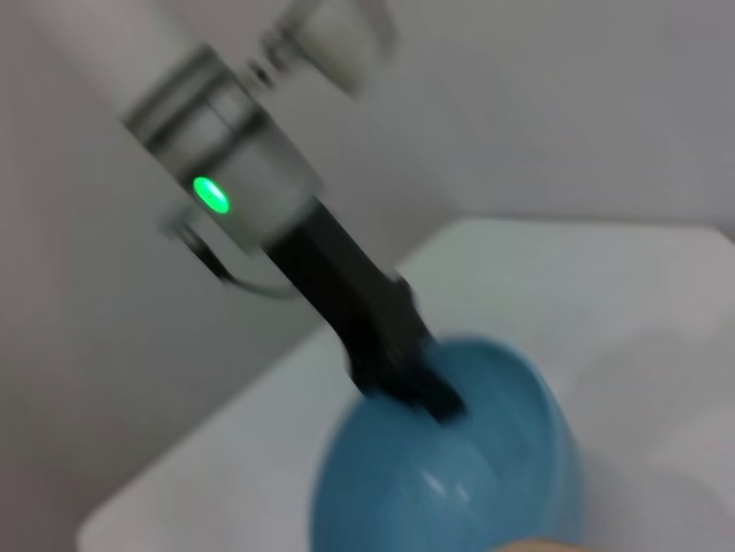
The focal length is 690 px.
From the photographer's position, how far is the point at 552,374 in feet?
1.76

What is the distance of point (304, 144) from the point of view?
0.90 m

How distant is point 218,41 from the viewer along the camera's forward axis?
2.769 feet

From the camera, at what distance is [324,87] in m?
0.85

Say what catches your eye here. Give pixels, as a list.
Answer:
- blue bowl (459, 472)
